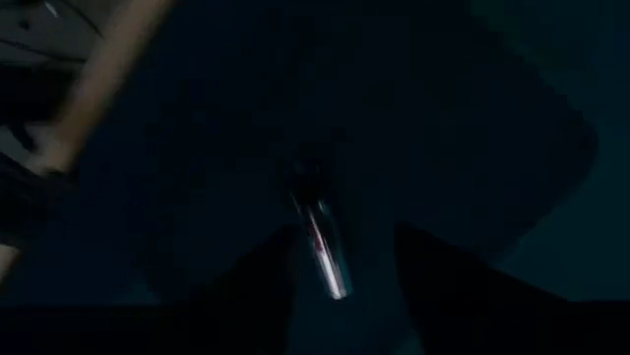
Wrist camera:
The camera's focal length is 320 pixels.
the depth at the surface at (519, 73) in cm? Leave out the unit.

10.3

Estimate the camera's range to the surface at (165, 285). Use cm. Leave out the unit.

13.3

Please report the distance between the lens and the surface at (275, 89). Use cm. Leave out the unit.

11.0

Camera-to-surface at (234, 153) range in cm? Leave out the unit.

11.7

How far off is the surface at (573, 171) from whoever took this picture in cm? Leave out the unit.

11.0

